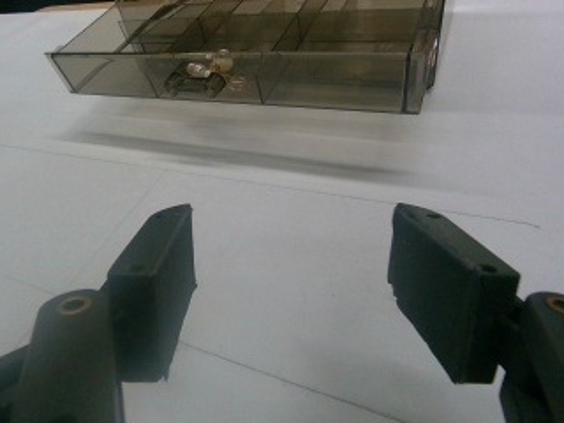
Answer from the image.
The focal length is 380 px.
Question: I'd like to know the distance between the point at (136, 275) and the point at (155, 259). Answer in cm.
Answer: 0.6 centimeters

Question: I'd like to know the distance between the point at (446, 78) and the point at (274, 281).
A) 80.1 centimeters B) 18.6 centimeters C) 38.6 centimeters
Answer: B) 18.6 centimeters

Question: I'd like to know the distance between the point at (400, 328) and the point at (87, 173).
A) 20.4 centimeters B) 12.4 centimeters
Answer: A) 20.4 centimeters

Question: Distance of the point at (155, 259) from the lens?
A) 7.3 centimeters B) 52.6 centimeters C) 14.0 centimeters D) 27.2 centimeters
Answer: A) 7.3 centimeters

Question: Where along the depth axis is the point at (136, 275), counting from the camera?
A) 10.3 centimeters B) 6.7 centimeters C) 4.4 centimeters D) 15.6 centimeters
Answer: B) 6.7 centimeters

Question: Depth order question: does the point at (400, 328) come after the point at (274, 281) going away from the camera?
A) Yes B) No
Answer: B) No

